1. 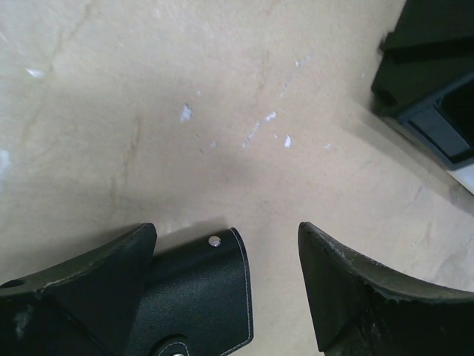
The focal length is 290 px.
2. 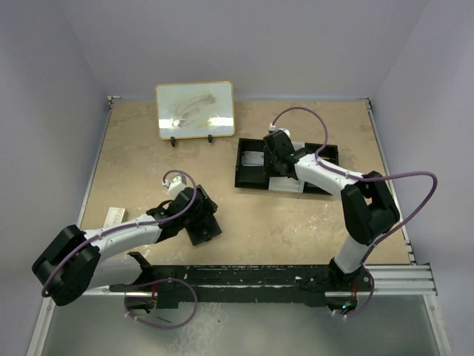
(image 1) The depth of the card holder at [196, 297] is 14.9 centimetres.
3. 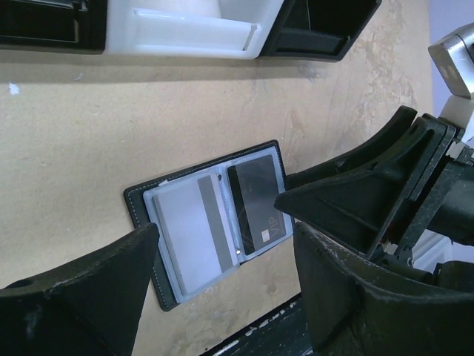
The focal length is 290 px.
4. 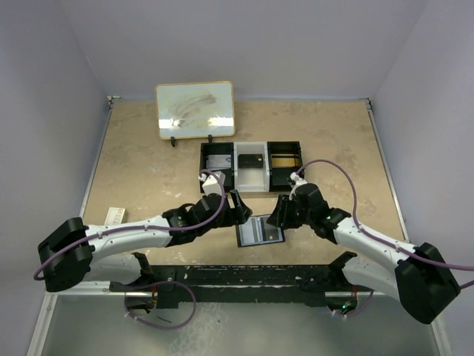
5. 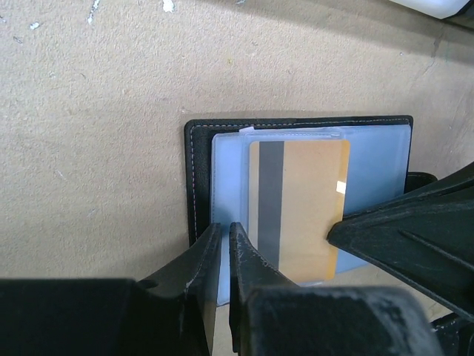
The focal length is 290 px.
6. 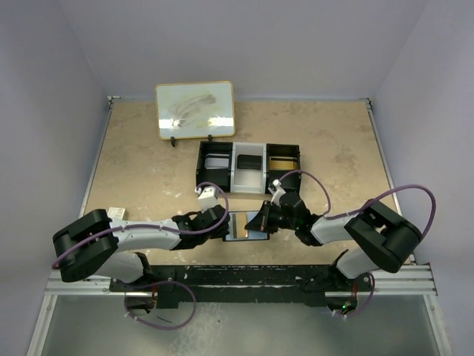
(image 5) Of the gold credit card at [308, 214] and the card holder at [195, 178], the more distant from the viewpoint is the gold credit card.
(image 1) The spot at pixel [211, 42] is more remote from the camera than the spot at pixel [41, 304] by 8.2 centimetres.
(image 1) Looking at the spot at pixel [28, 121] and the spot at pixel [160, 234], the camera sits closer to the spot at pixel [28, 121].
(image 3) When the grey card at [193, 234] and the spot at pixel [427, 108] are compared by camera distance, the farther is the spot at pixel [427, 108].
